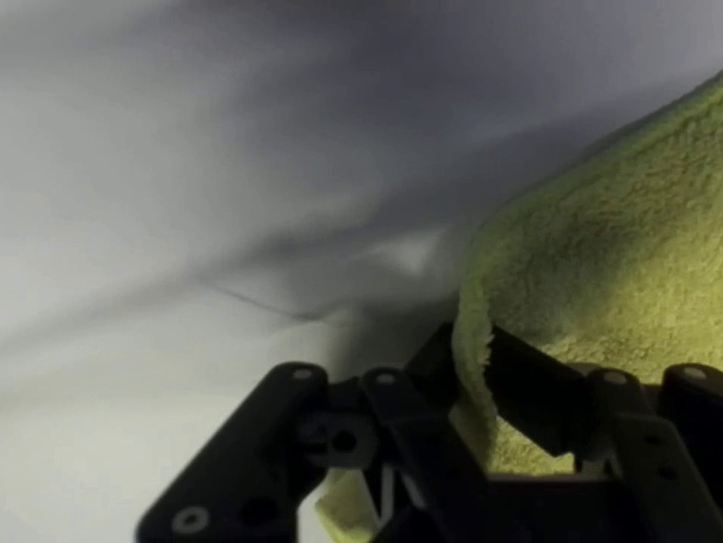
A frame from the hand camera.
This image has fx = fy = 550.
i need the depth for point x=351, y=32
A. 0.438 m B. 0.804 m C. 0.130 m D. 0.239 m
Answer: C
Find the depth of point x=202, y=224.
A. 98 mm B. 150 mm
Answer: B
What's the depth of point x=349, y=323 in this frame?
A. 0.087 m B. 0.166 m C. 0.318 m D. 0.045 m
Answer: B
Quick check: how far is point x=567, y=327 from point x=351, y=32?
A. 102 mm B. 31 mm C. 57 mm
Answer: A
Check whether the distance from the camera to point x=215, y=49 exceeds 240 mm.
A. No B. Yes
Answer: A
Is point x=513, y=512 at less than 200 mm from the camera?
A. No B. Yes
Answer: B
